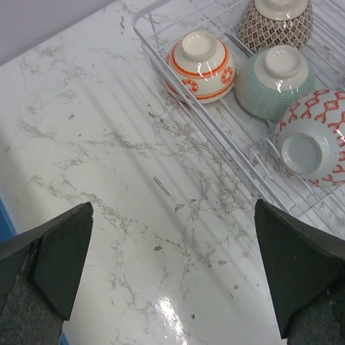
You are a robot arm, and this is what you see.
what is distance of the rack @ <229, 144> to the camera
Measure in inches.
Around 15.5 in
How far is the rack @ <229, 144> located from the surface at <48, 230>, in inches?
Around 12.7 in
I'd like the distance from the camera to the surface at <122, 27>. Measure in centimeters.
Around 50.7 cm
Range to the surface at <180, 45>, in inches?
Around 15.4 in
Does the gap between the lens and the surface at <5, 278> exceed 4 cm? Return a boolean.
True
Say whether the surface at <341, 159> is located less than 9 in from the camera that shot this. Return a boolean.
False
